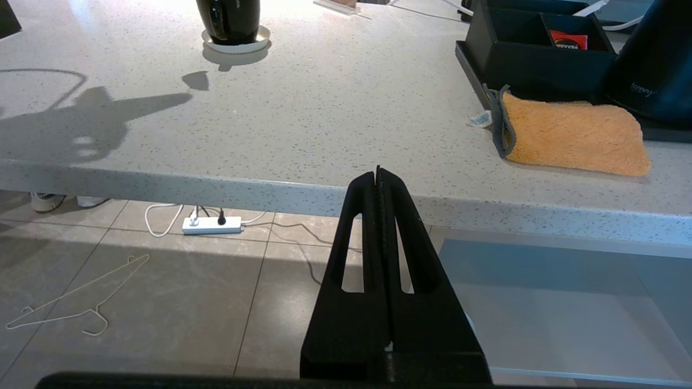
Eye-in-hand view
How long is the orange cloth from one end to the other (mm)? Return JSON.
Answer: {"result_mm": 151}
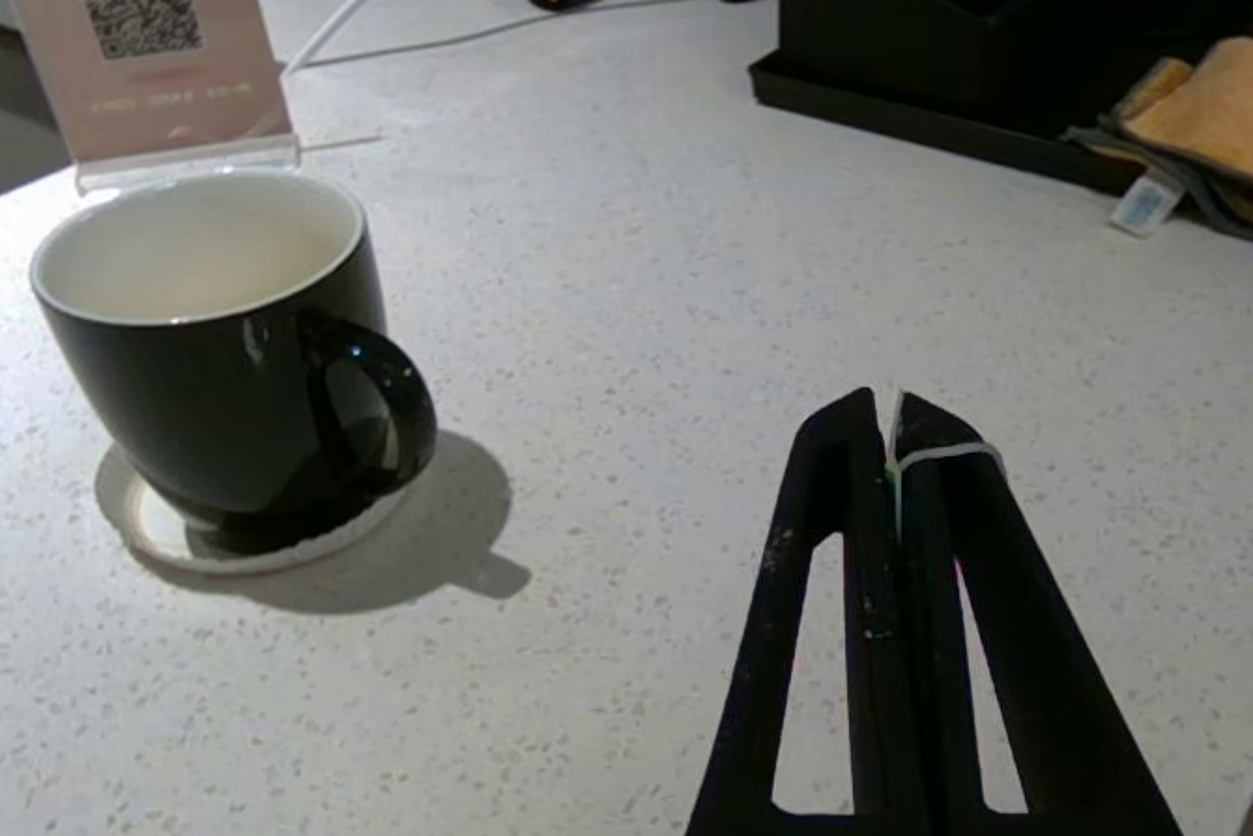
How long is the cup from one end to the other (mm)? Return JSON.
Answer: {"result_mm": 123}
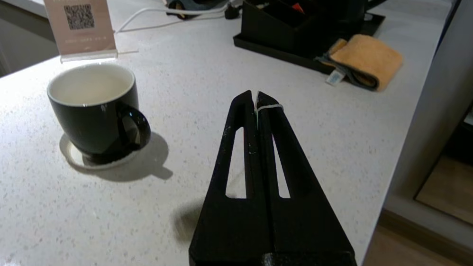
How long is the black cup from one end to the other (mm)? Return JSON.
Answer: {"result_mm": 118}
